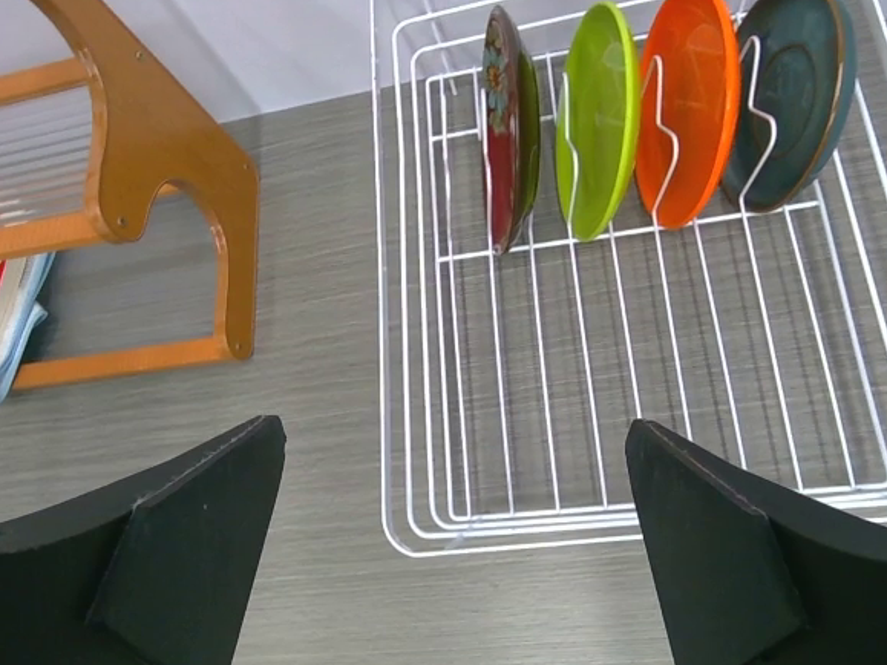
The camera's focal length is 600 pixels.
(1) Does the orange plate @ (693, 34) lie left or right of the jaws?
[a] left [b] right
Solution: b
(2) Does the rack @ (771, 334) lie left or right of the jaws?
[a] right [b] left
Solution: a
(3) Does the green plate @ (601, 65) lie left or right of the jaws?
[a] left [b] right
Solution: b
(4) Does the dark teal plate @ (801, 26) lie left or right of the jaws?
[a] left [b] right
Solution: b
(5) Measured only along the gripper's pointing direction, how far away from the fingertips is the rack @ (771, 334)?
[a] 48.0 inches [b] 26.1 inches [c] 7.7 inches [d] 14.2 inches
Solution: c
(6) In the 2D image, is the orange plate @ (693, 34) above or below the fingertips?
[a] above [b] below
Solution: a
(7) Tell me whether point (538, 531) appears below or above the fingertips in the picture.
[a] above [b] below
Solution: b
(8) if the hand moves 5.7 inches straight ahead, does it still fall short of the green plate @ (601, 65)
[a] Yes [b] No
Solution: a
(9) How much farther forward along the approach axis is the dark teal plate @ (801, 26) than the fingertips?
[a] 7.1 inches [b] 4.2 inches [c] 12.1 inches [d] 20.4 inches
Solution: c
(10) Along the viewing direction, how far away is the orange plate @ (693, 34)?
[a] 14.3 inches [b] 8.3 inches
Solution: a
